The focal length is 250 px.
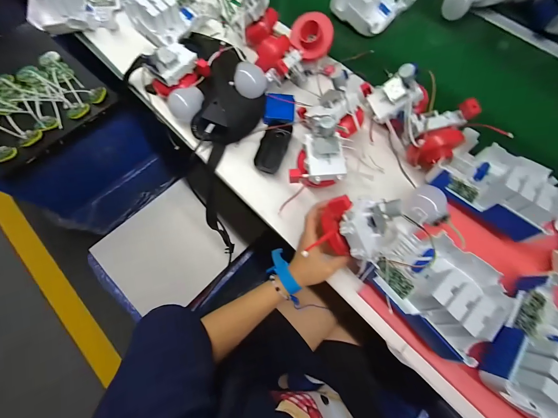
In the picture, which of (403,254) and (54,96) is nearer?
(403,254)

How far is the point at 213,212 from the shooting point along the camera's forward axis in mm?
539

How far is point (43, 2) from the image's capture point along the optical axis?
1.932 feet

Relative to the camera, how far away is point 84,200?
2.958 ft

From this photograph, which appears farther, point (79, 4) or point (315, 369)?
point (79, 4)

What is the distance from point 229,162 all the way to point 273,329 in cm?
33.7

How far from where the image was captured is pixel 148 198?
1.095 meters

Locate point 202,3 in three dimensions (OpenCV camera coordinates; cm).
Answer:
(-19.5, -52.3, 63.4)

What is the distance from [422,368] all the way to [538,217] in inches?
11.12

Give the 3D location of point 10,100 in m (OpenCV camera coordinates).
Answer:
(-0.729, -0.296, 0.678)

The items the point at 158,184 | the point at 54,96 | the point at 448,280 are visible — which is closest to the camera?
the point at 448,280

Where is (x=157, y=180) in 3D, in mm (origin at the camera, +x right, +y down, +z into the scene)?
(-524, -124, 1080)

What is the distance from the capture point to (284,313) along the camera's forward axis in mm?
529

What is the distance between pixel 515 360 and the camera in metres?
0.317

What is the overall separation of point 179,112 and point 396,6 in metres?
0.593

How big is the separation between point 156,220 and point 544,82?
4.254 feet

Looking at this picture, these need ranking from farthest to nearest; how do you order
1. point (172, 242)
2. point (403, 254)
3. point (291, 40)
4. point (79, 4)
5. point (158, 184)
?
point (158, 184) > point (172, 242) > point (79, 4) > point (291, 40) > point (403, 254)

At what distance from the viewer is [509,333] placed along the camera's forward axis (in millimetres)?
335

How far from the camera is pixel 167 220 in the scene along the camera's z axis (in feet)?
3.163

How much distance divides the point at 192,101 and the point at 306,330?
20.48 inches

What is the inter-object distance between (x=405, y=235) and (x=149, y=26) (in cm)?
69.7

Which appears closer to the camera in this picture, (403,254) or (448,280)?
(448,280)

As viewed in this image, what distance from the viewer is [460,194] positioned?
0.437 m
